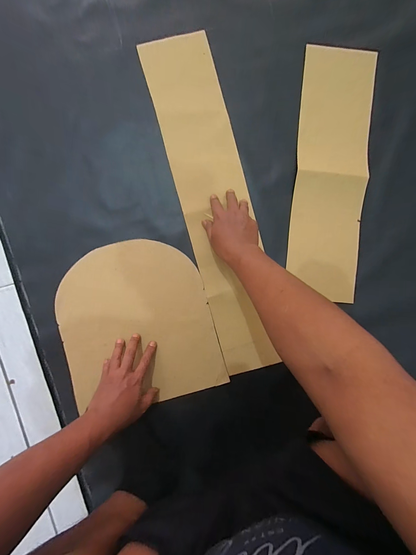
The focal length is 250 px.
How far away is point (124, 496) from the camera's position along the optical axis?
1.275 feet

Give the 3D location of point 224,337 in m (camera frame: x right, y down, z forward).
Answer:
(0.034, 0.125, 0.515)

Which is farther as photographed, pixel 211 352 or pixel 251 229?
pixel 211 352

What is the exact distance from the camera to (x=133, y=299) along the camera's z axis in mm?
504

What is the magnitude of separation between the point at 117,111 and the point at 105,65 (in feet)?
0.285

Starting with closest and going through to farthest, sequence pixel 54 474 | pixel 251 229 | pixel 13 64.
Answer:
pixel 54 474, pixel 251 229, pixel 13 64

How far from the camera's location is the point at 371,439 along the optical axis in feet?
0.562

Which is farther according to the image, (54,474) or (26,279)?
(26,279)

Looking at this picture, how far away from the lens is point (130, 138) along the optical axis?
0.500m

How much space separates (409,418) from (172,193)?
47.8 cm

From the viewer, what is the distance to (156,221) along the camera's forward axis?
51.0 cm

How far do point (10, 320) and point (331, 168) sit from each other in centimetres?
72.7

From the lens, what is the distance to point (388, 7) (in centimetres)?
50.7

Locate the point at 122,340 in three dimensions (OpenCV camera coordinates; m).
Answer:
(-0.173, 0.128, 0.501)

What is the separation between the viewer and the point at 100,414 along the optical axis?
0.377 metres

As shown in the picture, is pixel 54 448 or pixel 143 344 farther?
pixel 143 344

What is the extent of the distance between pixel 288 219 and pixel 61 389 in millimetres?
584

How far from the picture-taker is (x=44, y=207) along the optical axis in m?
0.490

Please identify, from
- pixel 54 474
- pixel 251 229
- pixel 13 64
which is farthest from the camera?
pixel 13 64

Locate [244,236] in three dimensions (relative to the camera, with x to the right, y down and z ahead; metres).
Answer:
(0.061, -0.069, 0.419)

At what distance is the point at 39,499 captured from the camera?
266mm

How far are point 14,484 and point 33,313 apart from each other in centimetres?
32.7

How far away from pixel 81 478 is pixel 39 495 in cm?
29.5
